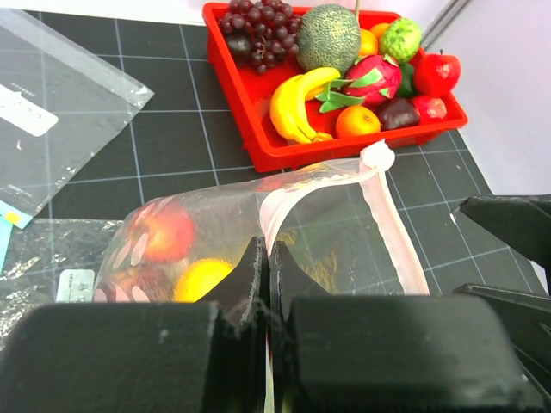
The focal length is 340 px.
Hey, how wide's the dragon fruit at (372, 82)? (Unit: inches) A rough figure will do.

In reality, the dragon fruit at (372, 82) is 3 in wide.

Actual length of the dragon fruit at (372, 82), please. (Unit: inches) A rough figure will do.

Physically, the dragon fruit at (372, 82) is about 6 in in length.

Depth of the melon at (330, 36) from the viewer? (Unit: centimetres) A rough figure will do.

Seen from the camera, the melon at (330, 36) lies at a depth of 55 cm.

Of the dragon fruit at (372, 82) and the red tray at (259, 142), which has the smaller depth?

Checking the dragon fruit at (372, 82) against the red tray at (259, 142), the one with less depth is the red tray.

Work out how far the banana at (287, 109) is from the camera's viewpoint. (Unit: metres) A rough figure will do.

In camera coordinates, the banana at (287, 109) has a depth of 0.50 m.

